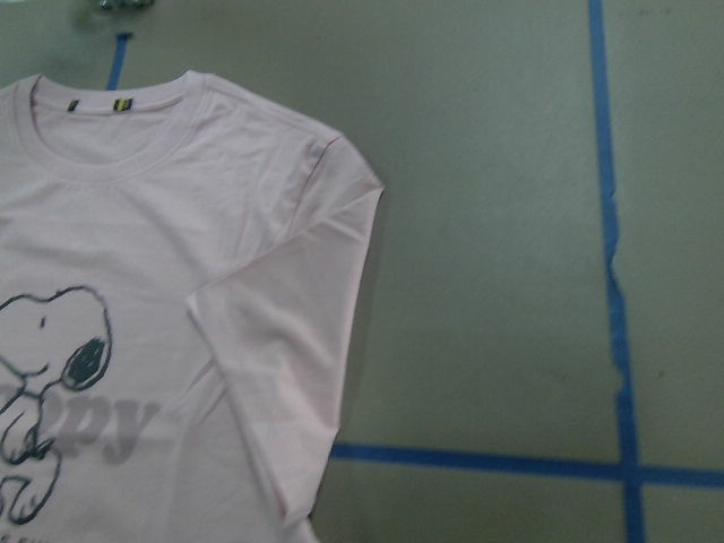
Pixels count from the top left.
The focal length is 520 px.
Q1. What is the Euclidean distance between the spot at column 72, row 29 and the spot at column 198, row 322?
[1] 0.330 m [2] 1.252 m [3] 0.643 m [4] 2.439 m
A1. 1

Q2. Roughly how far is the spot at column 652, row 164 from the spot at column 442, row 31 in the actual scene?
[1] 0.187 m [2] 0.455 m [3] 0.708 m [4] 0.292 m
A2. 1

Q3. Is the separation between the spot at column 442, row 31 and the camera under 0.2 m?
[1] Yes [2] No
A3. 2

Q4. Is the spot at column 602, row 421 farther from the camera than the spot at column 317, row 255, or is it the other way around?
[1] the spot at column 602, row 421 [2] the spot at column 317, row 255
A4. 2

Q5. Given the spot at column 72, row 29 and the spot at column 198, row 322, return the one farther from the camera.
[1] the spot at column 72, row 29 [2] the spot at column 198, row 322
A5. 1

